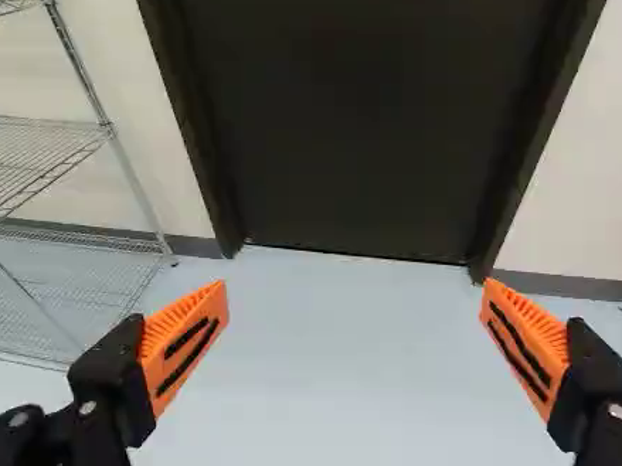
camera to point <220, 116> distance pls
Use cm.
100.8 centimeters
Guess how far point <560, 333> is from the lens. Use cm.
12.1 centimeters
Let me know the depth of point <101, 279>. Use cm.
128.6 centimeters
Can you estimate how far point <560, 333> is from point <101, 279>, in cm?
143.5 centimeters
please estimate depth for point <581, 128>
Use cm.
74.6 centimeters
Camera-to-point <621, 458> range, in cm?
8.5 centimeters
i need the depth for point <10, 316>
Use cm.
119.1 centimeters
